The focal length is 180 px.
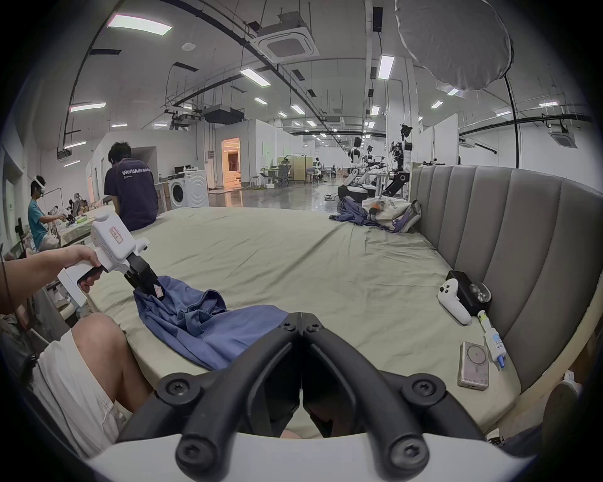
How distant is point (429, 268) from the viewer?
0.47 meters

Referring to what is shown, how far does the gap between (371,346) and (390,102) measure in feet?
22.58

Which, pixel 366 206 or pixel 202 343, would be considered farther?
pixel 366 206

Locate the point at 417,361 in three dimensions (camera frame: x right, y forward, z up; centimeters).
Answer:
(19.4, 21.3, -20.0)

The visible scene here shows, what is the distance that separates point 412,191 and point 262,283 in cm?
98.0

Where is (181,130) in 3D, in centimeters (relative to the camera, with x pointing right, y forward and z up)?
(-517.9, 558.2, 477.6)

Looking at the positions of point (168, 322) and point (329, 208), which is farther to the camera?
point (329, 208)

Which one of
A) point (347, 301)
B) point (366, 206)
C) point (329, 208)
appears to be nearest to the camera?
point (347, 301)

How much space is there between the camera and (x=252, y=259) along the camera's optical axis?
55.2cm

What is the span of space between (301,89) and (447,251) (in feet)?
25.90

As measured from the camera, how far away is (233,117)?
5892 mm

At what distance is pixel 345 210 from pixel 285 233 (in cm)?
48.1

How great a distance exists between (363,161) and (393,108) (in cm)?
277.2

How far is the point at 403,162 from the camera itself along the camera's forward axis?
2.04 meters

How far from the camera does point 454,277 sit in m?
0.37

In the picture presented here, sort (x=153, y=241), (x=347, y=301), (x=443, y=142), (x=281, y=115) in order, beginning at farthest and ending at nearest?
1. (x=281, y=115)
2. (x=443, y=142)
3. (x=153, y=241)
4. (x=347, y=301)

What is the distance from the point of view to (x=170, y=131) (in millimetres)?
5094

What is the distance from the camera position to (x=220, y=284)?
0.42 m

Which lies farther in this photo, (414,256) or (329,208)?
(329,208)

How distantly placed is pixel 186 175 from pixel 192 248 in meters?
2.85

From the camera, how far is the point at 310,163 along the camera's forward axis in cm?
672.3

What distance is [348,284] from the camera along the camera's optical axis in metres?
0.43

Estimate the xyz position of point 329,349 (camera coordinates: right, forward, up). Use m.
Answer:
(0.013, 0.071, -0.049)
